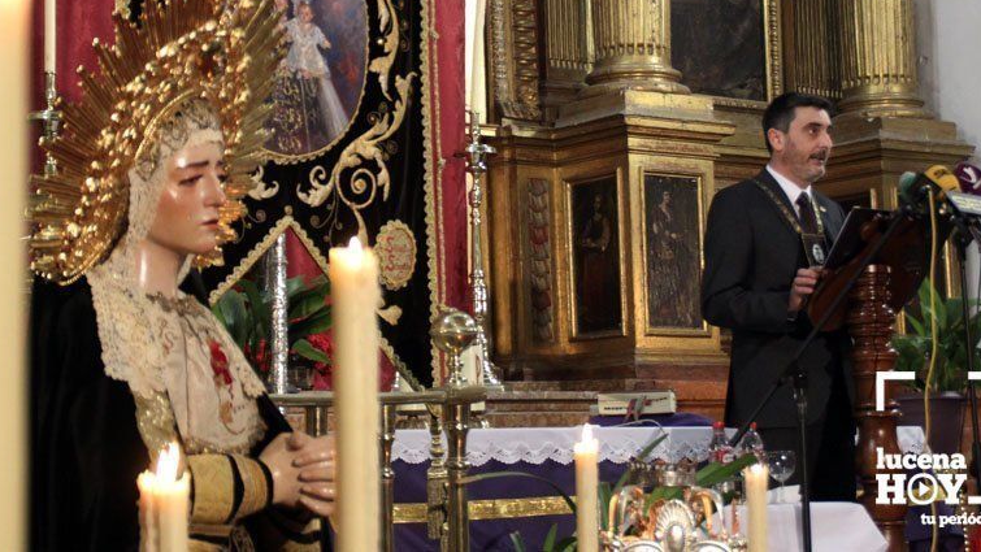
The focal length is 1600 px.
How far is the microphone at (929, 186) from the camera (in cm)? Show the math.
Edges: (897, 195), (958, 180)
True size across the line of sight ≈ 15.4 cm
Size in pixels = sqrt((958 - 897)^2 + (195 - 180)^2) = 63 px
Depth = focal length * true size / size in pixels = 1600 * 15.4 / 63 = 391.1 cm
